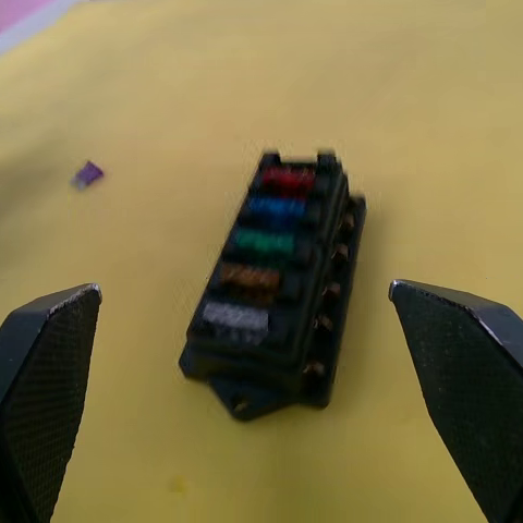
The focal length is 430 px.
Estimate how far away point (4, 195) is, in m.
0.261
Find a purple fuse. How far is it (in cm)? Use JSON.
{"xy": [92, 171], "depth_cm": 24.7}
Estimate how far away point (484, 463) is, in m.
0.069
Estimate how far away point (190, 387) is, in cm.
14.5
